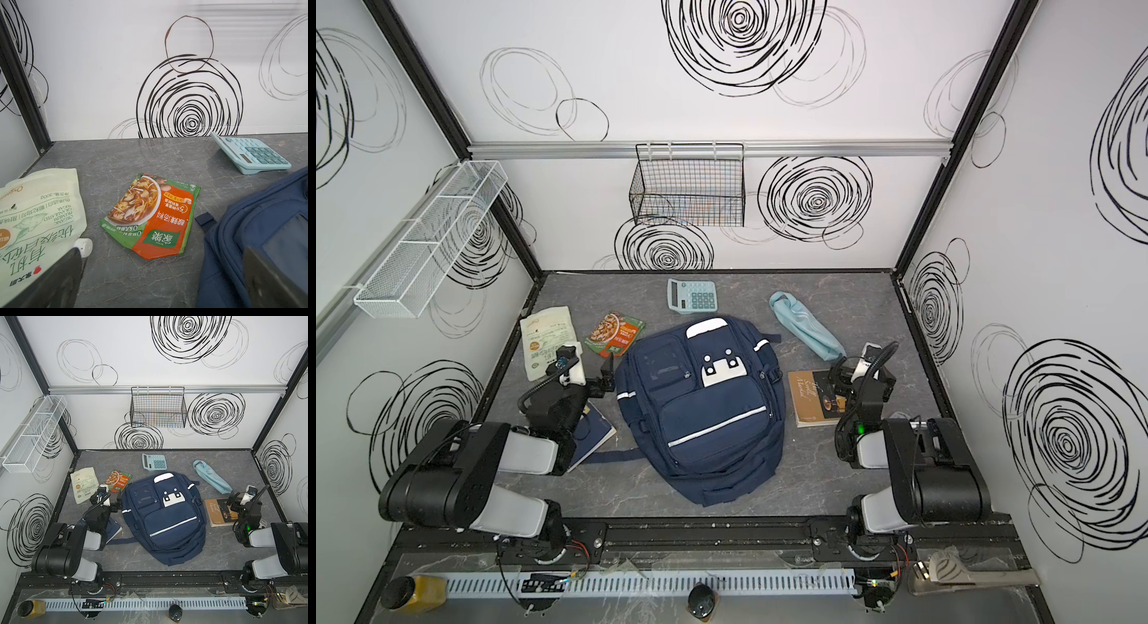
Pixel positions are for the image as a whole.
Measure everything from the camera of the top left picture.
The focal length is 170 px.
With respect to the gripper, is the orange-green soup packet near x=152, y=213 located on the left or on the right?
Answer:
left
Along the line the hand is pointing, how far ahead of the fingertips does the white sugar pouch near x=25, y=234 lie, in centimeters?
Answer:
11.0 cm
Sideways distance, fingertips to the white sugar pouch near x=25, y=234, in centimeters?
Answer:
19.0 cm to the left
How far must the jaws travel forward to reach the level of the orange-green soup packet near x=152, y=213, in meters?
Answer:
0.140 m
